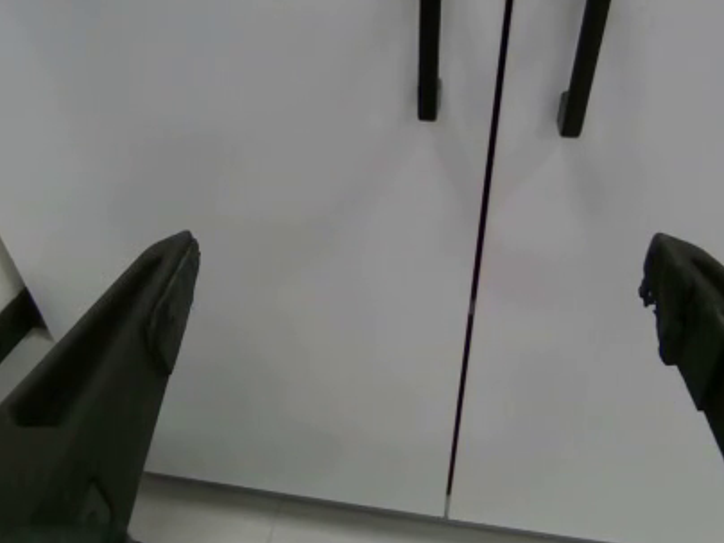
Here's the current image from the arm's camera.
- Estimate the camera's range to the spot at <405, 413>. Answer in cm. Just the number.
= 54.3
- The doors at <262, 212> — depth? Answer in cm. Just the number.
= 41.6
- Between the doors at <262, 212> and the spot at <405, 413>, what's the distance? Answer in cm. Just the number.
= 24.3
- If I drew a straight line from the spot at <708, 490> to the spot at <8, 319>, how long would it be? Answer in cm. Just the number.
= 66.8
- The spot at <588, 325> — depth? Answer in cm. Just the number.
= 42.9
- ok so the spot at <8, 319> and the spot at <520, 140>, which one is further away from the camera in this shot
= spot at <8, 319>
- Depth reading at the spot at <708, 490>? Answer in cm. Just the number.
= 53.3
